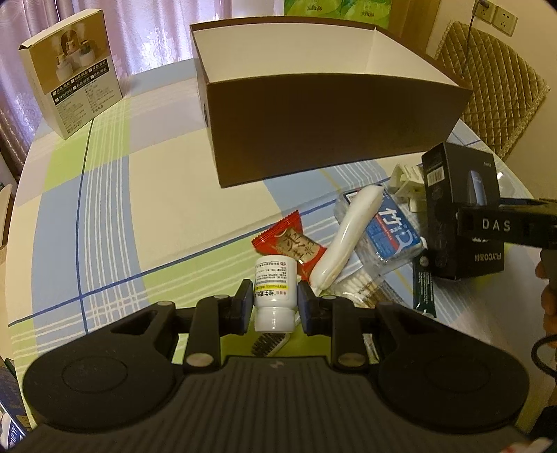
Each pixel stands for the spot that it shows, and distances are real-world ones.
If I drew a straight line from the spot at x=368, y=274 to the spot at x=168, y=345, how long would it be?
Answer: 161 mm.
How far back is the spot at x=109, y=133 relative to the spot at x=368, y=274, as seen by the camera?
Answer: 120 mm.
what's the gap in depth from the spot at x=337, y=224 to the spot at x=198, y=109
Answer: 96 mm.
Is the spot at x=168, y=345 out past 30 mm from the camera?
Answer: Yes.
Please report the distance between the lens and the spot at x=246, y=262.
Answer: 226 mm.
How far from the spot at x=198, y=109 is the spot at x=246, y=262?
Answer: 255 mm.
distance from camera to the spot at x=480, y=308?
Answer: 202 mm.
